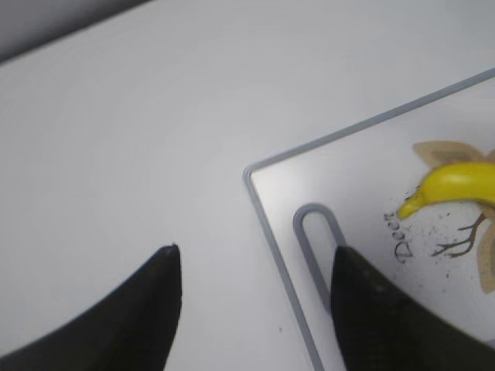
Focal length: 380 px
What lateral offset separates the banana seen at <448, 186> from the gripper's fingertips?
A) 16.1 centimetres to the left
B) 16.1 centimetres to the right
B)
How far is it, along the gripper's heading, from the fingertips to the banana seen at <448, 186>?
A) 36.2 centimetres
B) 19.3 centimetres
B)
